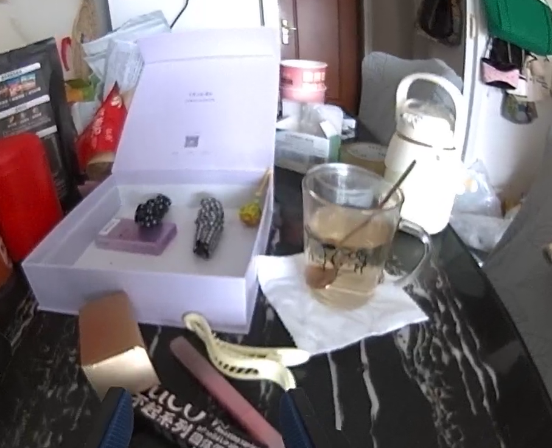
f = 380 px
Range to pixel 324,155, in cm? 58.5 cm
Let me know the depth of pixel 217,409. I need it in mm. 244 mm
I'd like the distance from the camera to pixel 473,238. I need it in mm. 1709 mm
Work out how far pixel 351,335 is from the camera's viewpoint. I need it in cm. 31.1 cm
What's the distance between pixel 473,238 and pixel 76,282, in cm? 183.8 cm
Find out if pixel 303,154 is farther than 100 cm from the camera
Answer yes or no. no
